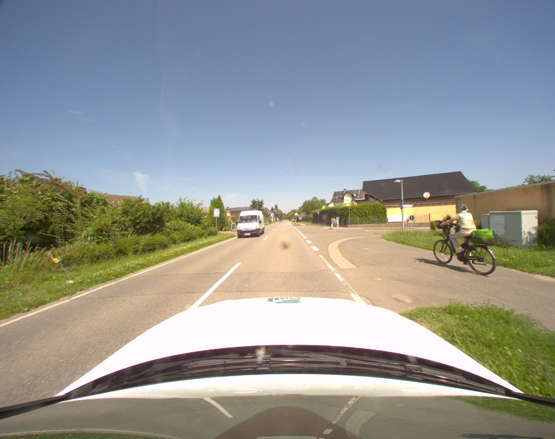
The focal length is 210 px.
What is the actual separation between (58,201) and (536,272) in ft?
56.9

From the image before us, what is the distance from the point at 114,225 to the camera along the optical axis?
999 cm

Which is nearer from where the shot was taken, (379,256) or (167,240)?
(379,256)

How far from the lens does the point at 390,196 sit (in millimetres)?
34645

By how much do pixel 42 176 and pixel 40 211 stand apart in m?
3.44

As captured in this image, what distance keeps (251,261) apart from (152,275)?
3055 millimetres

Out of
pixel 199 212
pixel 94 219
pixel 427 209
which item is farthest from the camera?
pixel 427 209

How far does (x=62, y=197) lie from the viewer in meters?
9.28

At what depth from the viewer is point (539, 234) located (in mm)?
8082

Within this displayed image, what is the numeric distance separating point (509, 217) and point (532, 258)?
4.20 metres

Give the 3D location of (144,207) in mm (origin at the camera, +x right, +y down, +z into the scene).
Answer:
(-7460, -556, 11291)

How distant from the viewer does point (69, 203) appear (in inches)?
394

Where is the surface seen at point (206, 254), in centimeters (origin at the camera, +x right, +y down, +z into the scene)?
(-343, 164, 945)

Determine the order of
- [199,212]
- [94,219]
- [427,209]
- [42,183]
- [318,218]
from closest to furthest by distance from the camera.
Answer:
[94,219] < [42,183] < [199,212] < [427,209] < [318,218]

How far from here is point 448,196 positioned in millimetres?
31575

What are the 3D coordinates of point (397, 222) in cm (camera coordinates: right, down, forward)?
(1662, 57, 2984)

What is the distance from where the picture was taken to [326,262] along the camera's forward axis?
7.07 m

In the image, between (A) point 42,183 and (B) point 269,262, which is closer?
(B) point 269,262

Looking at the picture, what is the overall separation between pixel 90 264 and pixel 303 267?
742 centimetres

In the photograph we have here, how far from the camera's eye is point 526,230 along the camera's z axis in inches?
322

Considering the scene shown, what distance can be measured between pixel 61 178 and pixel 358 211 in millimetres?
30399

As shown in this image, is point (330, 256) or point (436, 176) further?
point (436, 176)

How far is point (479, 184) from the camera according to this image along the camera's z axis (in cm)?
5660
